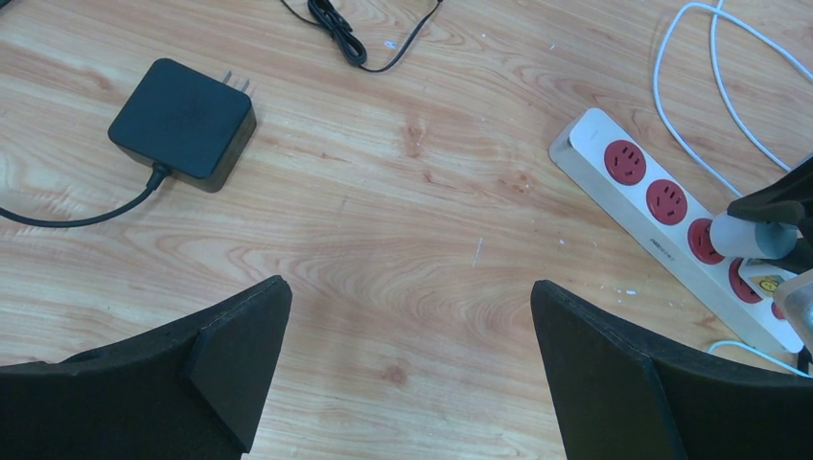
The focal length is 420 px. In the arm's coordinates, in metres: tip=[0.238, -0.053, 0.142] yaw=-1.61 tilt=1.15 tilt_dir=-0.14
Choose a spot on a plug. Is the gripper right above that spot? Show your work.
Plug: pixel (184, 124)
Where the gripper would land: (367, 312)
Error right in the image ≈ -0.118 m
Error up in the image ≈ 0.103 m
Image right, in the arm's axes = (cos(yaw), sin(yaw)) = (cos(-1.61), sin(-1.61)) = (-0.039, -0.999)
Image up, in the arm's axes = (-sin(yaw), cos(yaw)) = (0.999, -0.039)
Move = error right · image right + error up · image up = -0.118 · (-0.039, -0.999) + 0.103 · (0.999, -0.039) = (0.107, 0.114) m
Target = tip + move = (0.238, -0.053) + (0.107, 0.114) = (0.345, 0.061) m
Length of the move = √(0.107² + 0.114²) = 0.156 m
Lined up (within 0.02 m)? 0.156 ≥ 0.02, so no
